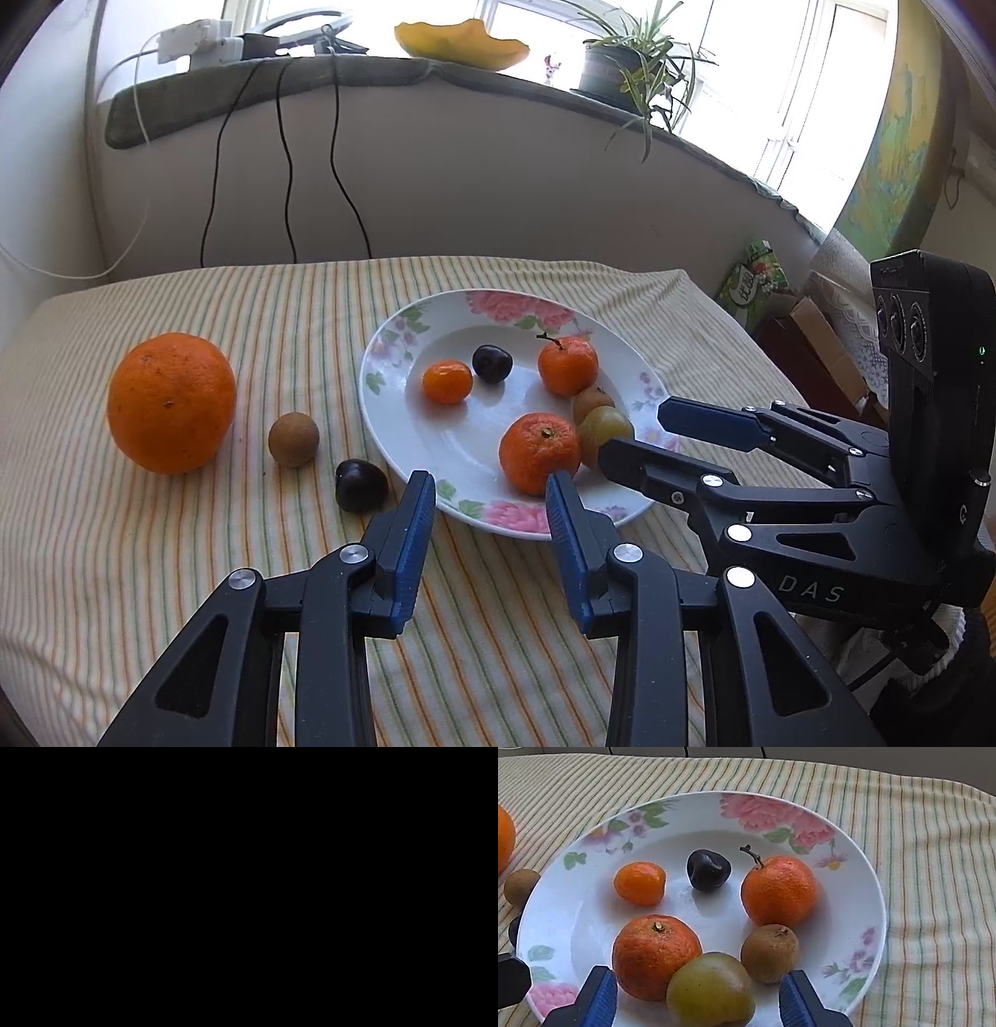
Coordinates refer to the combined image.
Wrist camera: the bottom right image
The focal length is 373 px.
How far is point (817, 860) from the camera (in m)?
0.190
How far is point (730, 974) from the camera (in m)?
0.133
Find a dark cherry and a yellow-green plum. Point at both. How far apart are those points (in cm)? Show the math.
Dark cherry: at (708, 869), depth ≈ 19.9 cm
Yellow-green plum: at (710, 996), depth ≈ 12.8 cm
Difference in the image plane ≈ 4.7 cm
Depth difference = 19.9 - 12.8 = 7.1 cm
Straight-line distance = √(difference in the image plane² + depth difference²) = √(4.7² + 7.1²) = 8.5 cm
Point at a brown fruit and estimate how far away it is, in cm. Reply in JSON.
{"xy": [769, 954], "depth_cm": 15.1}
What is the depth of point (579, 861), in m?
0.211
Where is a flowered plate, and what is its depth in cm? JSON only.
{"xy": [865, 881], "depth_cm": 16.3}
